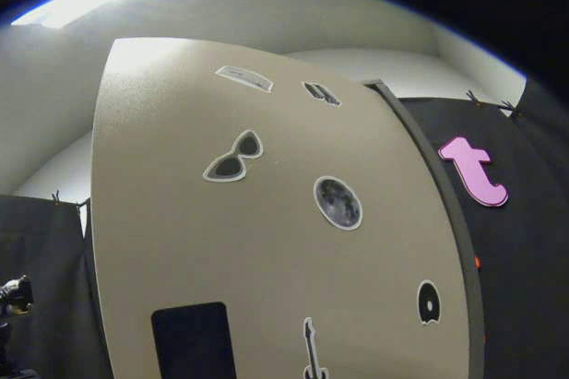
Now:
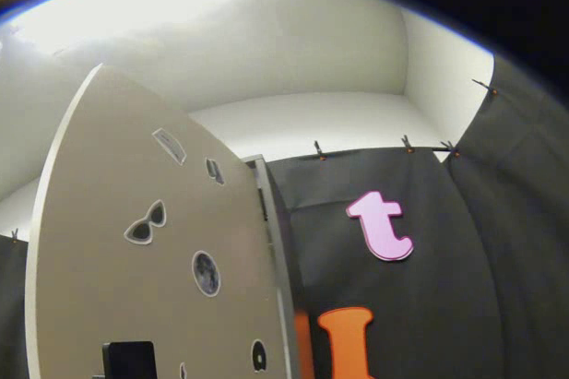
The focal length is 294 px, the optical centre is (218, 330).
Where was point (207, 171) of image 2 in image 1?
[310, 94]
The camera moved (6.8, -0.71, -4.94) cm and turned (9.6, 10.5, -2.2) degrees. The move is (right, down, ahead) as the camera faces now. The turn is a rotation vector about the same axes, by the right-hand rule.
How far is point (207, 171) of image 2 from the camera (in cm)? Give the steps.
In image 1: (310, 94)
Lens distortion: too large to triangulate
Estimated depth ≈ 29.6 cm
